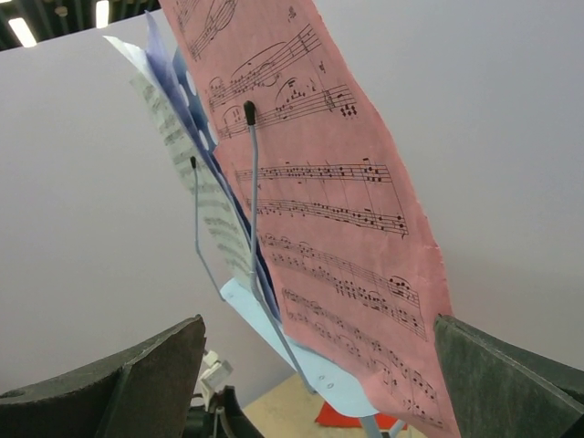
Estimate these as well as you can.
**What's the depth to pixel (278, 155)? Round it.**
22 cm

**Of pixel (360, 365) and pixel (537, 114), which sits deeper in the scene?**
pixel (537, 114)

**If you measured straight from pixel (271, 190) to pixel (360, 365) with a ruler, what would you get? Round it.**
12 cm

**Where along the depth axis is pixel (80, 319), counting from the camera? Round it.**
87 cm

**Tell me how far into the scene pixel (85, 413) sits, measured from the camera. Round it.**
7 cm

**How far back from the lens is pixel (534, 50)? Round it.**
45 cm

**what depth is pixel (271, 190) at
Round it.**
26 cm

